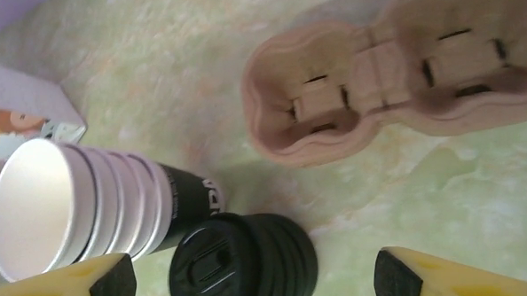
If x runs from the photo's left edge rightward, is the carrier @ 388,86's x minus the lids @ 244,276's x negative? No.
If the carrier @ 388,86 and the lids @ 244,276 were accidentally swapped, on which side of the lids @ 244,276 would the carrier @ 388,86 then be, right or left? Left.
